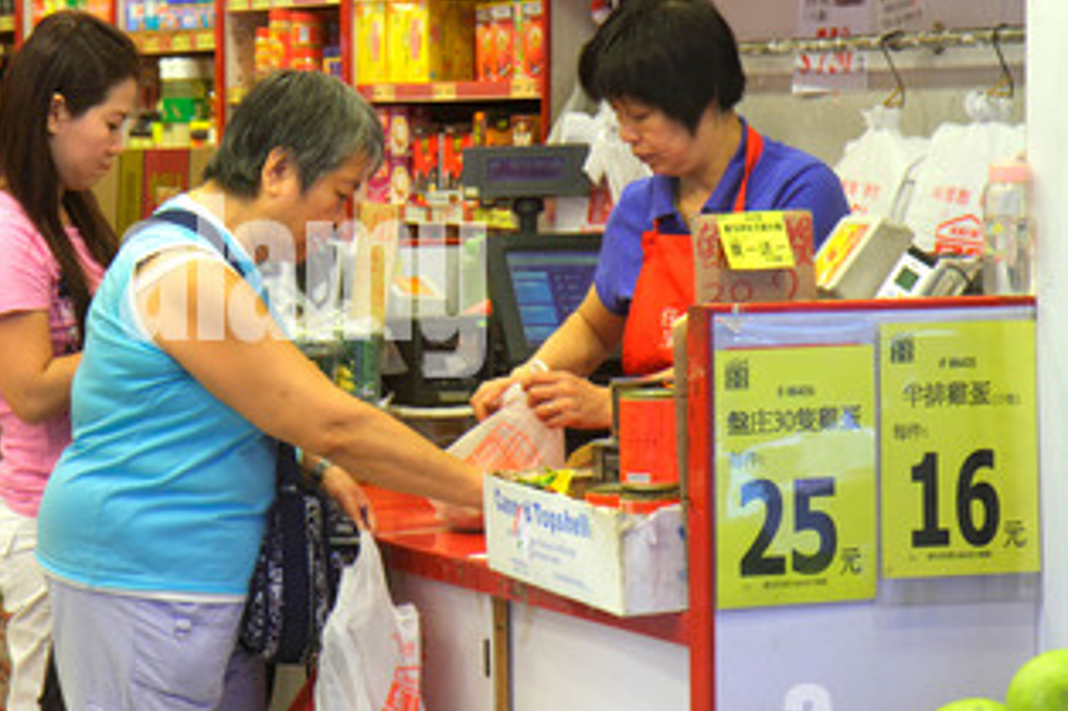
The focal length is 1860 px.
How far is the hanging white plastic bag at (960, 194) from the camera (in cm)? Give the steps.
Endpoints: (985, 123), (928, 250)
Real span ≈ 29.8 cm
Span in the image = √((985 − 928)² + (250 − 123)²) = 139 px
Distance from the camera = focal length × real span ÷ span in the image = 1860 × 29.8 ÷ 139 = 398.8 cm
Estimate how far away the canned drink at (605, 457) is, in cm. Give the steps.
Endpoints: (604, 437), (607, 483)
Real span ≈ 6.3 cm
Span in the image = √((607 − 604)² + (483 − 437)²) = 46 px
Distance from the camera = focal length × real span ÷ span in the image = 1860 × 6.3 ÷ 46 = 254.7 cm
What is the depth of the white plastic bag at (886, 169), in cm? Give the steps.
Endpoints: (896, 107), (860, 215)
Real span ≈ 25.6 cm
Span in the image = √((896 − 860)² + (215 − 107)²) = 114 px
Distance from the camera = focal length × real span ÷ span in the image = 1860 × 25.6 ÷ 114 = 417.7 cm
